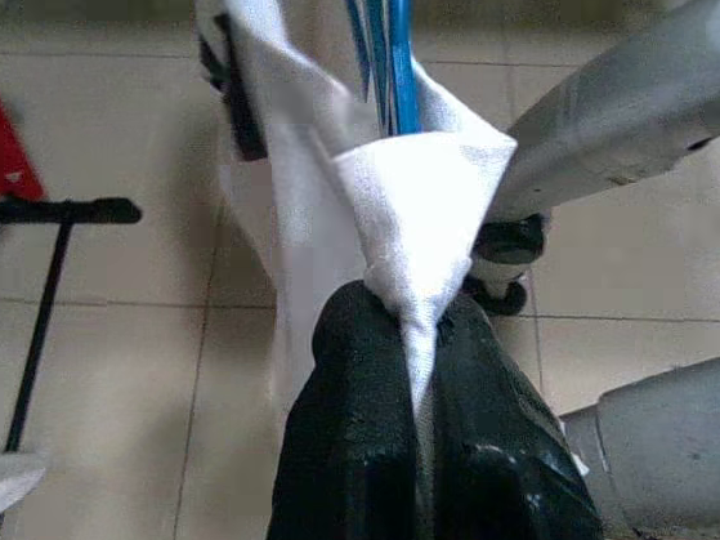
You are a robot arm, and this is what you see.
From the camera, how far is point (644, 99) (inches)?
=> 14.2 in
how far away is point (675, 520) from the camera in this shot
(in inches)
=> 10.8 in
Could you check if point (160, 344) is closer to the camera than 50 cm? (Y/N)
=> N
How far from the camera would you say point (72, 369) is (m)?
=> 0.861 m
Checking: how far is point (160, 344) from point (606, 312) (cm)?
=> 76.1 cm
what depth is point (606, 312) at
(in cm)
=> 89.8 cm
